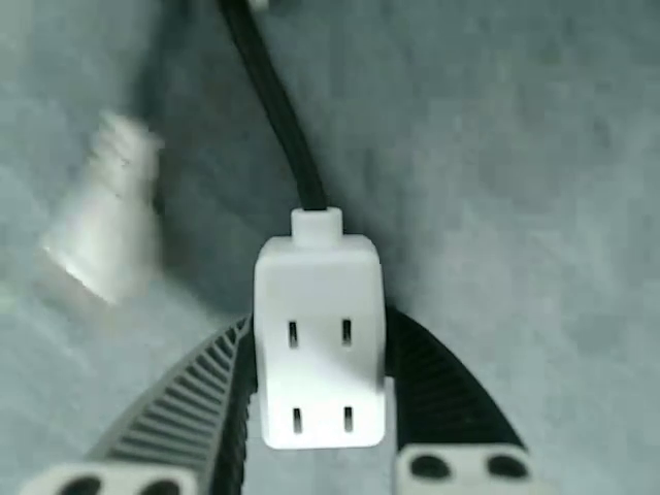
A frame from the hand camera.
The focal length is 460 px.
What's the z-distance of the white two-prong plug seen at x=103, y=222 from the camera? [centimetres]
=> Roughly 13.0 centimetres
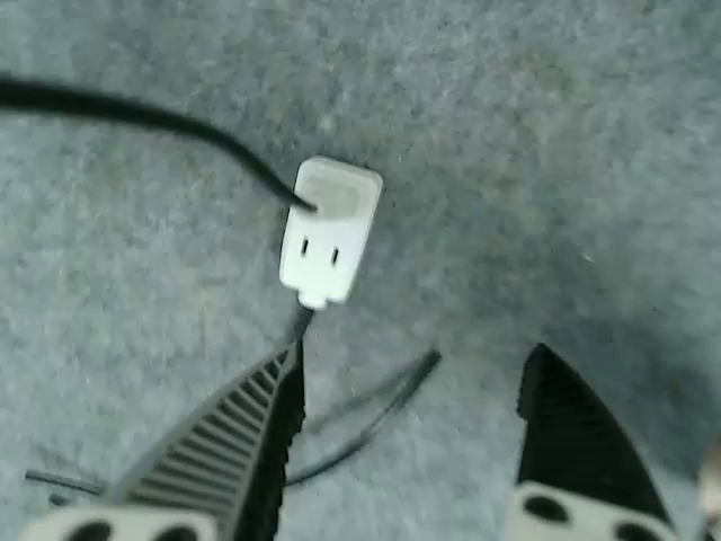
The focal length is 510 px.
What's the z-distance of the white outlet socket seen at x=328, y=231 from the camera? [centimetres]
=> Roughly 19.0 centimetres
